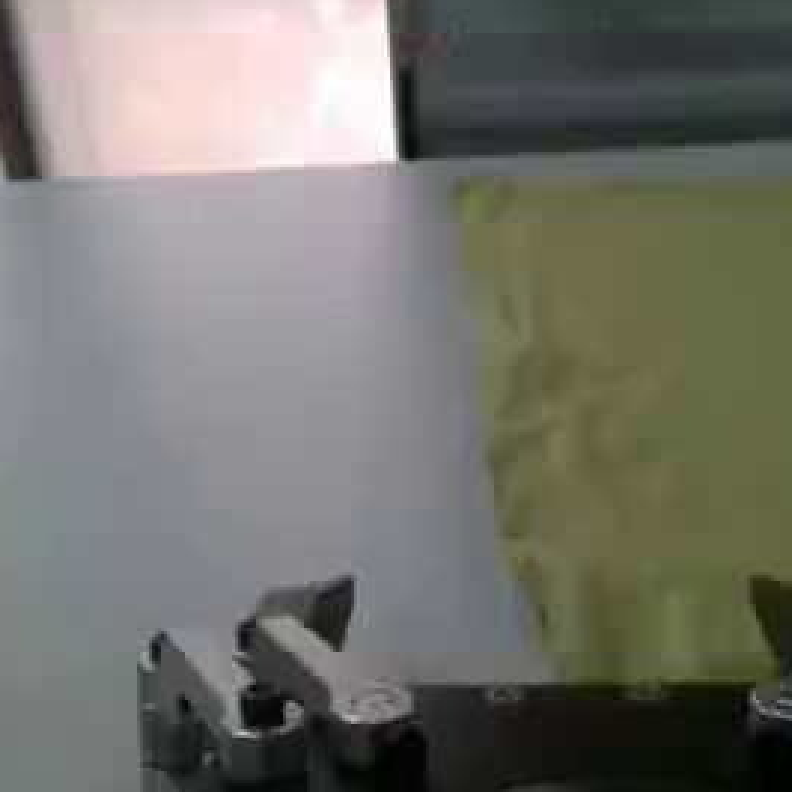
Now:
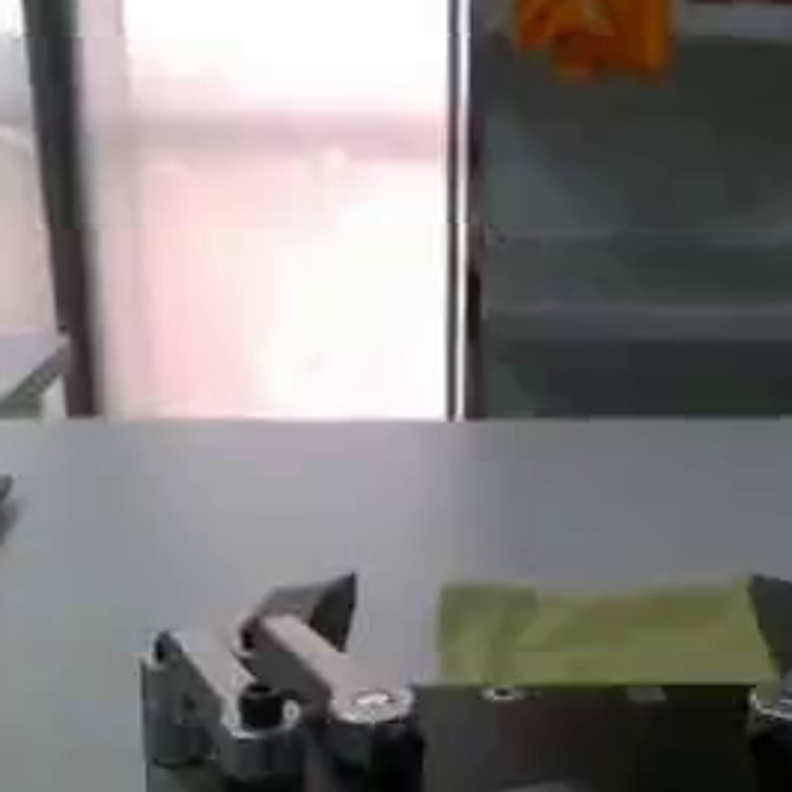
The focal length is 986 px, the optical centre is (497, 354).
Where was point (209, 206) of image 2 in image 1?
[143, 24]
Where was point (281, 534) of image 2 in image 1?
[178, 254]
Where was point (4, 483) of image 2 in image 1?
out of view
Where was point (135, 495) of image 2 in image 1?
[36, 234]
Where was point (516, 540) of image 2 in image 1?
[411, 246]
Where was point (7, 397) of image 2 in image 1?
out of view
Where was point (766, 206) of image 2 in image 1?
out of view
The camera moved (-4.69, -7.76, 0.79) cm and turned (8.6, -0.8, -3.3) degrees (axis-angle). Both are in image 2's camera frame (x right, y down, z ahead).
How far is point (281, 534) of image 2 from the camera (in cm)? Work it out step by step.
In image 1: (178, 254)
Lens distortion: small
With the camera's turn undone = (178, 254) rotated by (-8.6, 0.8, 3.3) degrees = (197, 385)
Shift in y = 385 - 534 = -149 px
Pixels from centre = 385 - 354 = 31 px
Depth = (focal length * move down - pixels from centre * move ahead) / shift = (986 * (-7.76) - 31 * 0.79) / (-149) = (-7651.36 - 24.49) / (-149) = -7675.85 / (-149) = 51.5 cm
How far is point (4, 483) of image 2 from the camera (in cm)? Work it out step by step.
In image 1: out of view, so can't triangulate
Estimated depth ~ 53.1 cm
